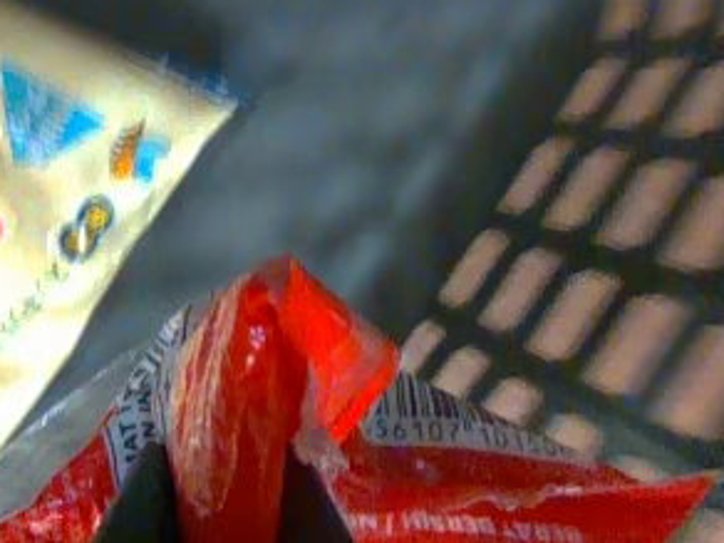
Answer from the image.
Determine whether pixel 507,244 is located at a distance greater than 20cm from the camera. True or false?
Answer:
True
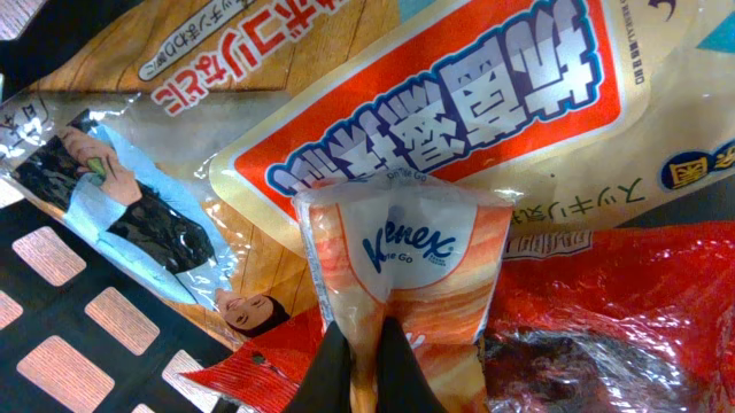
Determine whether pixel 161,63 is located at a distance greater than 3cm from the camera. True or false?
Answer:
True
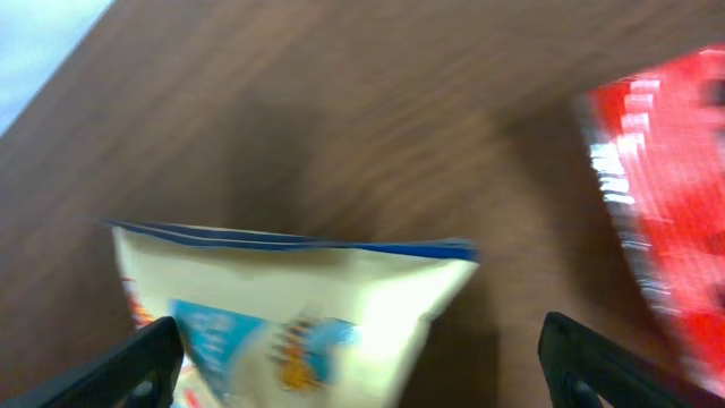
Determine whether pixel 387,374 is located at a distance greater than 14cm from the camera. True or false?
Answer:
False
